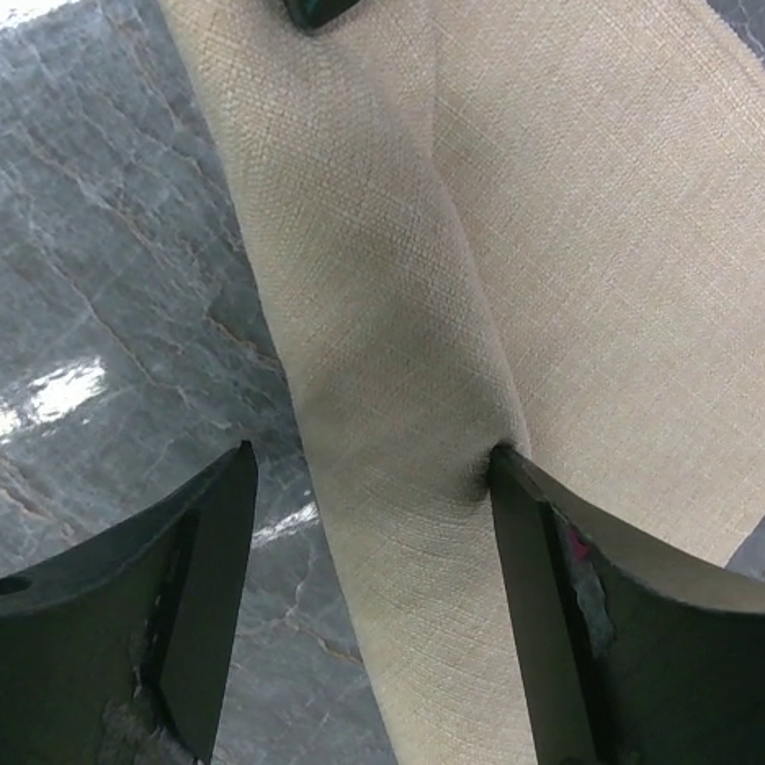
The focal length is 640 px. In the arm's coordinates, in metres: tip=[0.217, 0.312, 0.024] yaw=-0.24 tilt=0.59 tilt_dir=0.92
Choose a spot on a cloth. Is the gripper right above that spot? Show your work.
Cloth: pixel (543, 221)
Spot straight below the gripper: (371, 463)
Error right in the image ~ 0.047 m
Error up in the image ~ 0.053 m
Image right, in the arm's axes = (cos(yaw), sin(yaw)) = (cos(-0.24), sin(-0.24)) = (0.971, -0.238)
Image up, in the arm's axes = (-sin(yaw), cos(yaw)) = (0.238, 0.971)
Move = error right * image right + error up * image up = 0.047 * (0.971, -0.238) + 0.053 * (0.238, 0.971) = (0.058, 0.040) m
Goal = tip + move = (0.217, 0.312) + (0.058, 0.040) = (0.275, 0.352) m
Distance to move = sqrt(0.058**2 + 0.040**2) = 0.070 m
Lined up (within 0.02 m)? 0.070 >= 0.02, so no
